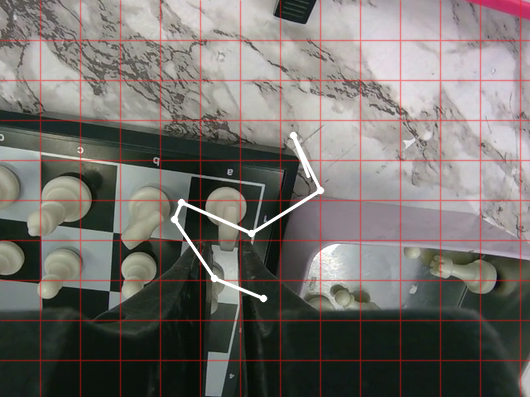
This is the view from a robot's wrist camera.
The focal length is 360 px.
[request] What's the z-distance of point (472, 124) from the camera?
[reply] 18.4cm.
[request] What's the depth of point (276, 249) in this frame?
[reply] 17.4cm.
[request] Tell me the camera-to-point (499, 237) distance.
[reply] 16.8cm.
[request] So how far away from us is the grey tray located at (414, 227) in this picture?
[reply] 16.2cm.
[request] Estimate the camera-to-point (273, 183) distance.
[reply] 16.2cm.
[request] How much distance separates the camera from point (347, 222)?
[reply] 15.7cm.
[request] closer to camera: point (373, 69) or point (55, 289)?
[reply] Point (55, 289).
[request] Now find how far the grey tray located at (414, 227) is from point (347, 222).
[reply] 3.1cm.
